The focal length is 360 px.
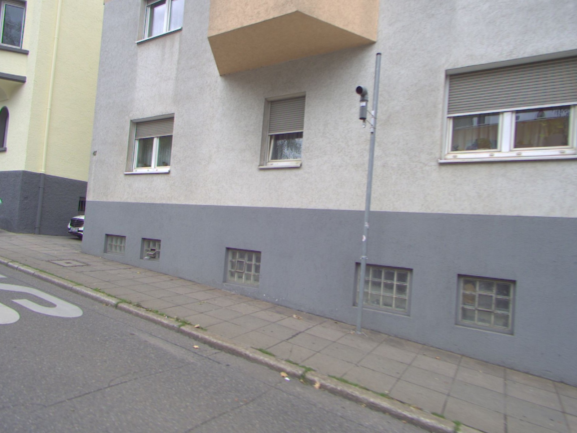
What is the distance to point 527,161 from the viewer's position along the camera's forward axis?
15.7 feet

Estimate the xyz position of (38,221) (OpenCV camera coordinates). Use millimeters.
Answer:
(-8953, 172, 12629)

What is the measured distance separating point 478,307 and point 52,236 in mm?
13996

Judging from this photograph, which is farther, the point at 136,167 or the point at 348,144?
the point at 136,167

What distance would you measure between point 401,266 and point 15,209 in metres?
13.2

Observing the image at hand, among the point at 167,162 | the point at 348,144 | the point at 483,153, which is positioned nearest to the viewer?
the point at 483,153

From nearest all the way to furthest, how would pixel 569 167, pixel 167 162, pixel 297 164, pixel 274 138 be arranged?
1. pixel 569 167
2. pixel 297 164
3. pixel 274 138
4. pixel 167 162

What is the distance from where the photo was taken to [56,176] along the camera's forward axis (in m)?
13.2

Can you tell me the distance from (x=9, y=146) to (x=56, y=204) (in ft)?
8.55

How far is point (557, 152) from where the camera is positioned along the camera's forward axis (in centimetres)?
481

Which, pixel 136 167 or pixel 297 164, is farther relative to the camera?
pixel 136 167

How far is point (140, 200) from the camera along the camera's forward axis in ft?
28.8

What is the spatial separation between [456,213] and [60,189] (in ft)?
44.8

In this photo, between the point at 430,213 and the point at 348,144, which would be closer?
the point at 430,213

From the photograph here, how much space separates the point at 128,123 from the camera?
928 cm

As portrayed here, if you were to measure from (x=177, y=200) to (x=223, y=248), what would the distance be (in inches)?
68.9

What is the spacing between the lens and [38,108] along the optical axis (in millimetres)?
12662

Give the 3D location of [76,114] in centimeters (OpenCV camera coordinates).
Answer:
(-820, -377, 1378)

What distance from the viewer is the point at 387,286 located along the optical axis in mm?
5691

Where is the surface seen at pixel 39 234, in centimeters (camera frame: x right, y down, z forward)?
(-893, 62, 1267)

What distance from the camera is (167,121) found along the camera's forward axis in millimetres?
8754

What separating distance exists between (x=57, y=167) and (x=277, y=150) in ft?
33.6

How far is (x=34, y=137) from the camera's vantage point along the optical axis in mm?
12572
